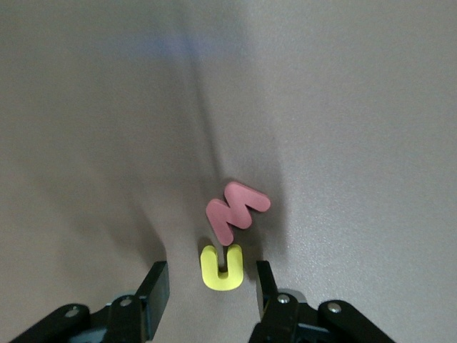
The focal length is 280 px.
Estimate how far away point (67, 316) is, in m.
0.102
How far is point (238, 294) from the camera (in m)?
0.164
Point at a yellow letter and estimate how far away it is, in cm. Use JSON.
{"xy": [222, 269], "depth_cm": 16.0}
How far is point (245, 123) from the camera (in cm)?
15.1
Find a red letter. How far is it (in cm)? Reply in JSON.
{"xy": [235, 209], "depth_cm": 15.0}
